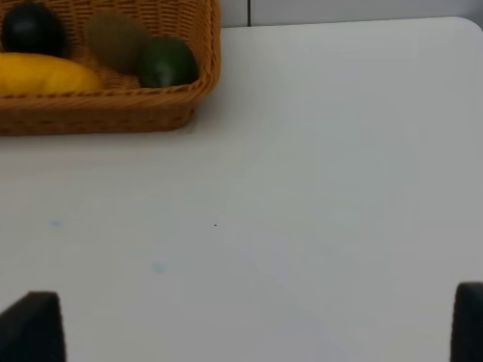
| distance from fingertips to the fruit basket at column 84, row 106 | 15 in |
